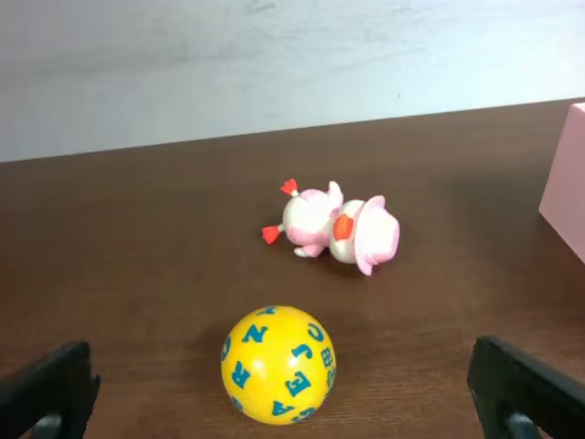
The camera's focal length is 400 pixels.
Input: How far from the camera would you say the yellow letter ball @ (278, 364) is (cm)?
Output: The depth is 20.6cm.
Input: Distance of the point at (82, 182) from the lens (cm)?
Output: About 54.3cm from the camera.
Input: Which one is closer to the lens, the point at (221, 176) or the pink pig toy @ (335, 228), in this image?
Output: I'd say the pink pig toy @ (335, 228).
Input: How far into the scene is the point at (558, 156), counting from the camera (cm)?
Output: Roughly 33.7cm from the viewpoint.
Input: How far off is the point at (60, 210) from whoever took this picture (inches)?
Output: Looks like 19.1in.
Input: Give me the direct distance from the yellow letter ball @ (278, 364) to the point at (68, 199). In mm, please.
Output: Roughly 426mm in a straight line.
